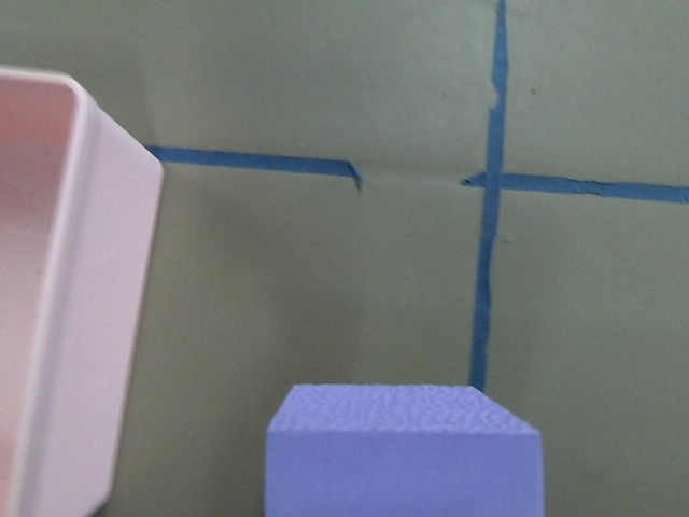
Depth of the point at column 408, row 21 from the viewer? [cm]
32.8 centimetres
What depth would a depth sensor at the camera report for the point at column 218, row 218? [cm]
33.0 centimetres
Which has the lower depth value, the point at column 47, row 420 or the point at column 247, row 307?
The point at column 47, row 420
Give me the depth of the point at column 610, row 73. [cm]
31.5 centimetres
What depth would a depth sensor at the camera report for the point at column 57, row 19? [cm]
35.0 centimetres
